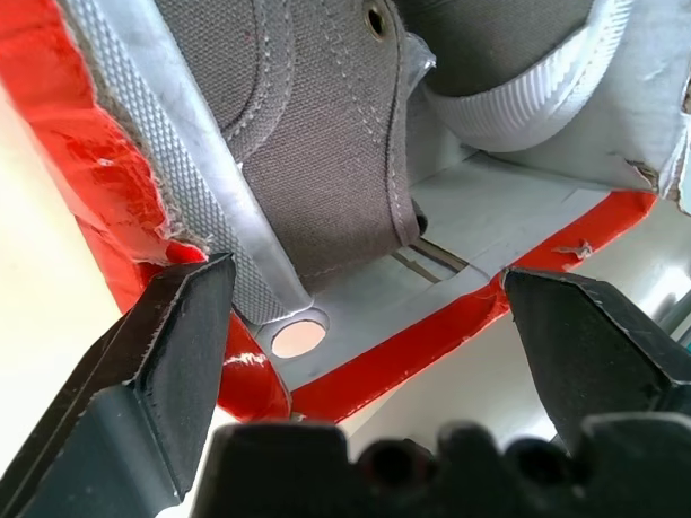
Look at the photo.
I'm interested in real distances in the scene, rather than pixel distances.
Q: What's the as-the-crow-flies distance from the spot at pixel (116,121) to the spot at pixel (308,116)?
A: They're about 1.5 inches apart.
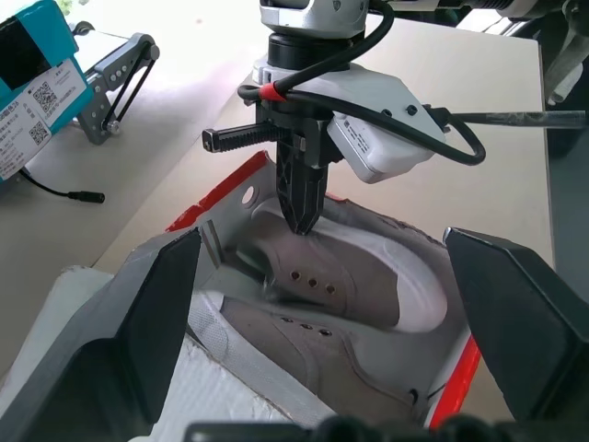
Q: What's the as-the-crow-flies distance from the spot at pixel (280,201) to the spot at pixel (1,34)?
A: They're about 9.1 inches apart.
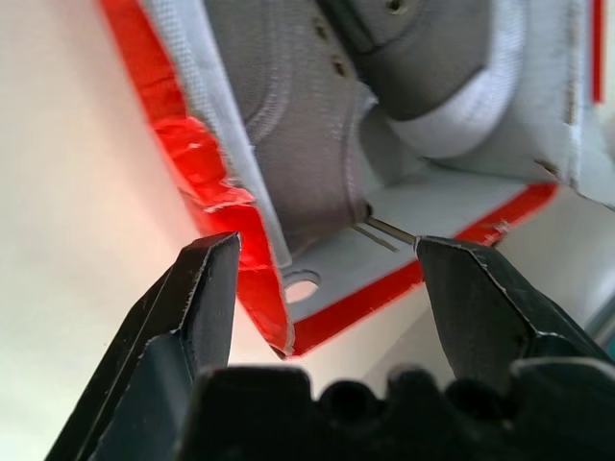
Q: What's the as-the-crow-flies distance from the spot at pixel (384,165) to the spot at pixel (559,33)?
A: They're about 3.7 inches apart.
